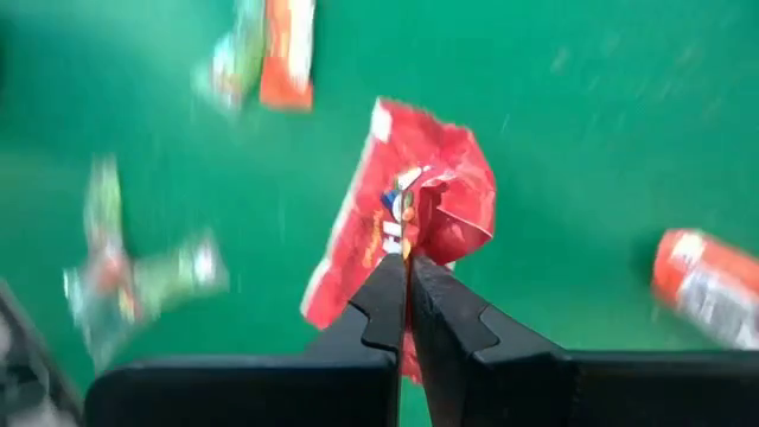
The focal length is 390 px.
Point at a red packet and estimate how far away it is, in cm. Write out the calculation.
Position in the image: (705, 272)
Edge pixels: (695, 324), (732, 248)
Apparent span = √((732 - 695)² + (324 - 248)²) = 85 px
Physical span ≈ 3.5 cm
Distance = focal length × physical span / apparent span = 390 × 3.5 / 85 = 16.1 cm
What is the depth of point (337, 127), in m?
0.236
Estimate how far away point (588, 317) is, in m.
0.184
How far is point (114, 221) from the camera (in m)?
0.300
